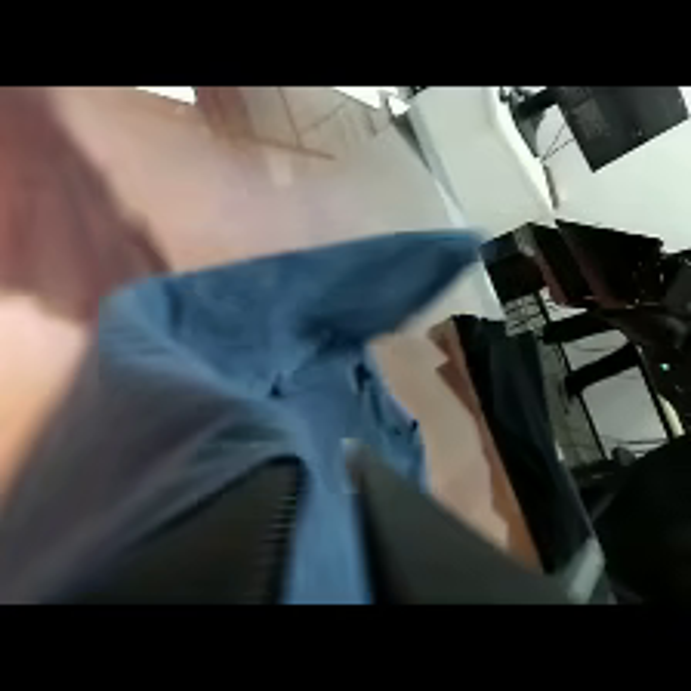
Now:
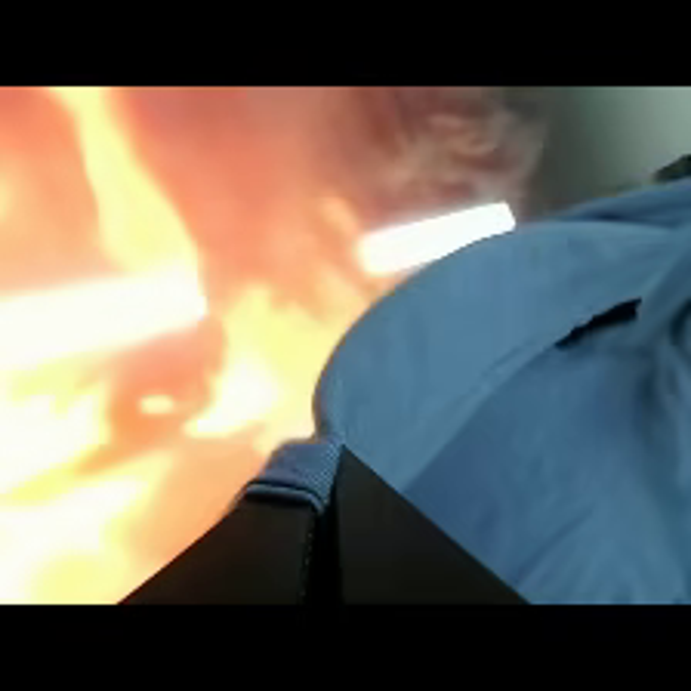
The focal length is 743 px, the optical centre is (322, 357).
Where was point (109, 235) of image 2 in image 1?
out of view
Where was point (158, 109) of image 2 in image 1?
out of view
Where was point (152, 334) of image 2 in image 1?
out of view
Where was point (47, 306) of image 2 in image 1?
out of view
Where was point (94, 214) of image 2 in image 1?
out of view
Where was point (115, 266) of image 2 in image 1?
out of view
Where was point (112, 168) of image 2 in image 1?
out of view
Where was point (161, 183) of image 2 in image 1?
out of view
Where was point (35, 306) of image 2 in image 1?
out of view
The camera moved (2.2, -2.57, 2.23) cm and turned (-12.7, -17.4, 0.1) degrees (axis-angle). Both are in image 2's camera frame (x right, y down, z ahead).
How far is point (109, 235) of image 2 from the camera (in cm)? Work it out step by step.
Match in image 1: out of view, so can't triangulate
Depth ~ 34.7 cm
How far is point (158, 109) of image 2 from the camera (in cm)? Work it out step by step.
Match in image 1: out of view, so can't triangulate
Depth ~ 38.0 cm
